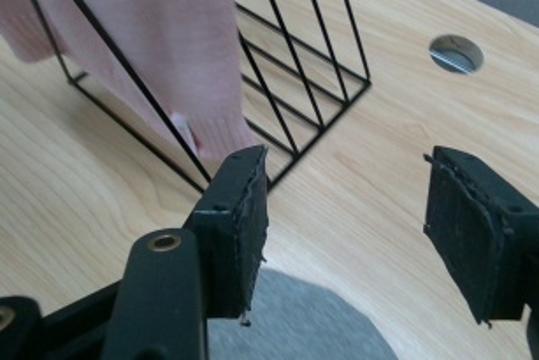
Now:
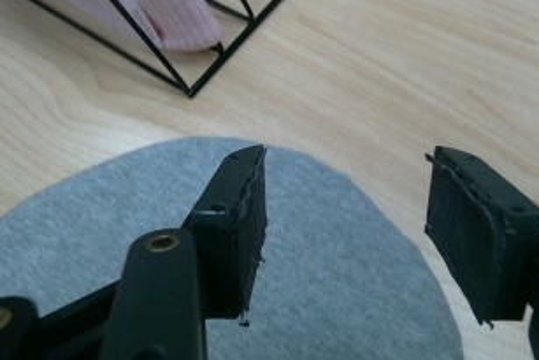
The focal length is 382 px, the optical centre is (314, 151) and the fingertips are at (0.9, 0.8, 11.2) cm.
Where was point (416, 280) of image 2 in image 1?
out of view
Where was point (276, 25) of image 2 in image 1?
[316, 161]
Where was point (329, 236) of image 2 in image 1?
out of view
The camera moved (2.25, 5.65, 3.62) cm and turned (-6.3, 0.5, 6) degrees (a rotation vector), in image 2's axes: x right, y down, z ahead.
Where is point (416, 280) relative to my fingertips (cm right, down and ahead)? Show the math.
Match in image 1: out of view, so can't triangulate
Depth by eye: about 17.2 cm
Right of the camera = (x - centre x) * depth / focal length = (416 - 314) * 17.2 / 382 = 4.6 cm
Down from the camera = (y - centre y) * depth / focal length = (280 - 151) * 17.2 / 382 = 5.8 cm
From the fingertips = (right, down, depth) - fingertips = (4.6, 5.8, 17.2) - (0.9, 0.8, 11.2) = (3.7, 5.0, 6.0) cm
Would the fingertips close on that exact spot? no
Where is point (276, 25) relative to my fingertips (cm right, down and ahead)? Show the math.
Match in image 1: (316, 161)
Lens distortion: small
Corrected for the turn = (316, 161) rotated by (6.3, -0.5, -6) degrees = (312, 119)
Disparity in y = 119 - 25 = 94 px
Pixels from centre = 119 - 151 = -32 px
Depth = (focal length * move down - pixels from centre * move ahead) / disparity = (382 * 5.65 - (-32) * 3.62) / 94 = (2158.3 - (-115.84)) / 94 = 2274.14 / 94 = 24.2 cm
Right of the camera = (x - centre x) * depth / focal length = (276 - 314) * 24.2 / 382 = -2.4 cm
Down from the camera = (y - centre y) * depth / focal length = (25 - 151) * 24.2 / 382 = -8.0 cm
From the fingertips = (right, down, depth) - fingertips = (-2.4, -8.0, 24.2) - (0.9, 0.8, 11.2) = (-3.3, -8.8, 13.0) cm
Would the fingertips close on that exact spot? no
